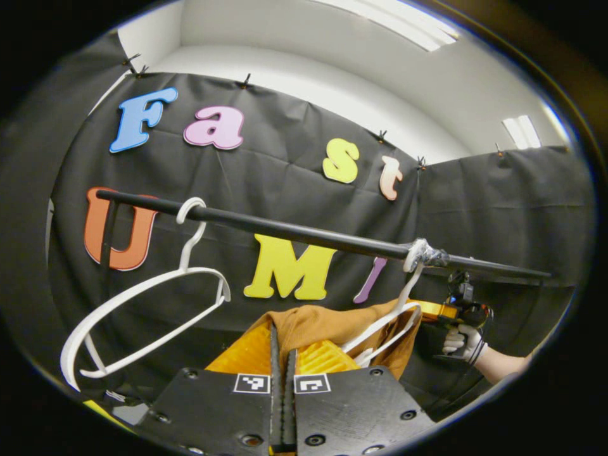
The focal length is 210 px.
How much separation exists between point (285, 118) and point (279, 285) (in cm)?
69.7

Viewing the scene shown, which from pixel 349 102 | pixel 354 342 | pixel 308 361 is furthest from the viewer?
pixel 349 102

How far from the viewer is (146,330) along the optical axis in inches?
17.45

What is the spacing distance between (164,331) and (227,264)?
0.356 meters

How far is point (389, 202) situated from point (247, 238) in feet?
2.140

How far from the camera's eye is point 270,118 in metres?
0.660

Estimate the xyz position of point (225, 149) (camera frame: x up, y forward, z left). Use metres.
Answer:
(0.294, 0.591, 0.252)

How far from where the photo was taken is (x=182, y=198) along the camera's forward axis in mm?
534

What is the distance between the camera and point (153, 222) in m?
0.486

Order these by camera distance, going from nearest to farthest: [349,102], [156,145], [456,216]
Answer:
[156,145]
[456,216]
[349,102]

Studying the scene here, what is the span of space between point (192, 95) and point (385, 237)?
41.03 inches

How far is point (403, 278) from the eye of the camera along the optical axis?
908mm

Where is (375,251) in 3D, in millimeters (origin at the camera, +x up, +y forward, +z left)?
(-23, 175, -64)

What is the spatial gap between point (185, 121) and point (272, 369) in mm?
772

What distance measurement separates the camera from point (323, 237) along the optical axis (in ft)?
0.579

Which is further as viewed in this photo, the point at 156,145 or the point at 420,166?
the point at 420,166

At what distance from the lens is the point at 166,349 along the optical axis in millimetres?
462

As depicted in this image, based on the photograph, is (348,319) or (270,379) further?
(348,319)

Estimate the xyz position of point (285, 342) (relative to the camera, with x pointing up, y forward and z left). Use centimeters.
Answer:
(-7.6, 10.3, 0.9)

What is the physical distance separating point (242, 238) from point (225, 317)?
299 millimetres

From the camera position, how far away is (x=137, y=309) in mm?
437

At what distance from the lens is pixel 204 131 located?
0.558 meters

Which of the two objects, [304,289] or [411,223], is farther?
[411,223]
